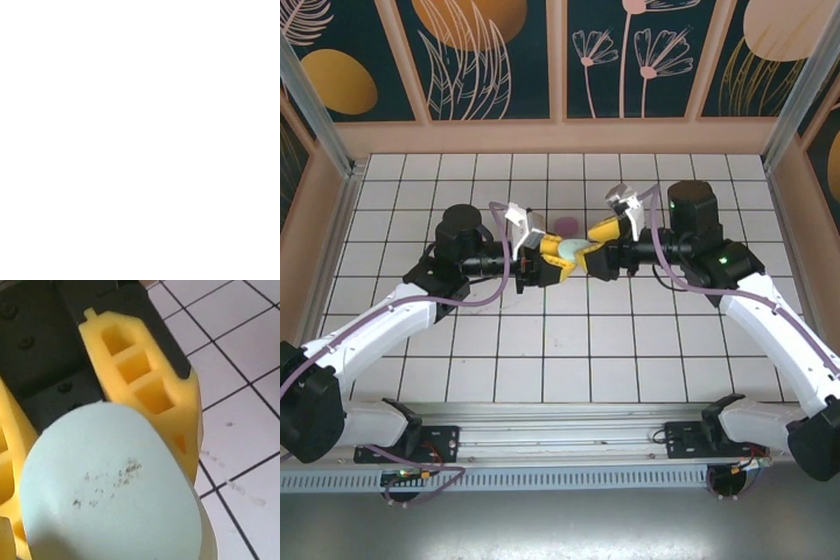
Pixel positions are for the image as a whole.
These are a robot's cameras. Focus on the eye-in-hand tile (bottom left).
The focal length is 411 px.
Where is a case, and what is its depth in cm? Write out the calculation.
Position in the image: (108, 517)
Opposite edges: (29, 543), (199, 501)
Size in pixels = sqrt((199 - 29)^2 + (543 - 501)^2) = 175 px
True size: about 4.0 cm
Distance = focal length * true size / size in pixels = 411 * 4.0 / 175 = 9.4 cm
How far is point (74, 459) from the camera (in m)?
0.100
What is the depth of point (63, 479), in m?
0.097
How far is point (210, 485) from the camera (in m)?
0.430
